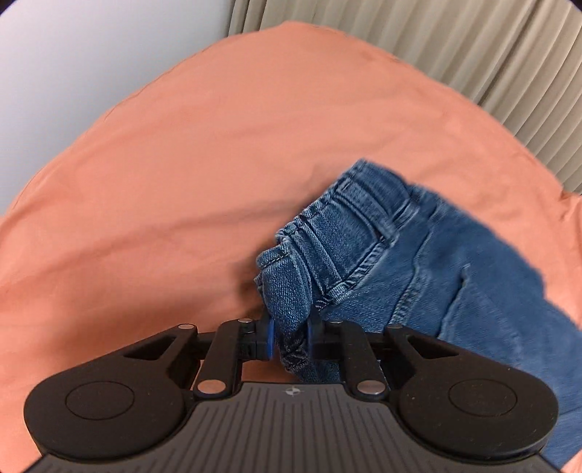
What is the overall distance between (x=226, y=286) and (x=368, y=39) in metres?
1.329

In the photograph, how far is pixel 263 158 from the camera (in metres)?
0.254

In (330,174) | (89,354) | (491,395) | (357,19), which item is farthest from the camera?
(357,19)

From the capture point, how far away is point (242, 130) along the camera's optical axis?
0.880 ft

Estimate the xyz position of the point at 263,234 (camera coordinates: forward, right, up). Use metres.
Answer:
(0.209, -0.022, 0.008)

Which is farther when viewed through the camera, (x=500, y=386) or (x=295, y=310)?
(x=295, y=310)

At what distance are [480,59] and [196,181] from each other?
1.384 meters

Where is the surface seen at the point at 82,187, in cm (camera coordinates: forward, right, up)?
(18.0, -18.0, 4.8)

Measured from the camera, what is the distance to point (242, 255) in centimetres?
19.4

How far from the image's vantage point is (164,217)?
0.189 m

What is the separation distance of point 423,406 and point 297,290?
0.318 ft

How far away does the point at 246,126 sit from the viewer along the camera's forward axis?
0.274 metres

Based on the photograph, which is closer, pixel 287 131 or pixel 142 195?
pixel 142 195

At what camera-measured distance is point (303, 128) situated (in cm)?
30.3

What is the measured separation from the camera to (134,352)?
0.243ft

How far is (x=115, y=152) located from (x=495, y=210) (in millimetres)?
484

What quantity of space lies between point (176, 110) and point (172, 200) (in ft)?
0.457

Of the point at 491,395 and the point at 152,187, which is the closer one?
the point at 491,395

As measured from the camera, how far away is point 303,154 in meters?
0.276

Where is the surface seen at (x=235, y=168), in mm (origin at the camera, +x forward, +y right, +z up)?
(236, -51, 69)

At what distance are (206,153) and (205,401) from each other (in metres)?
0.226

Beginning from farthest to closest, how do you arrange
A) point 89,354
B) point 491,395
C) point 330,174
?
1. point 330,174
2. point 89,354
3. point 491,395

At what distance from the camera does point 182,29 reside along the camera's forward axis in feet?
2.494
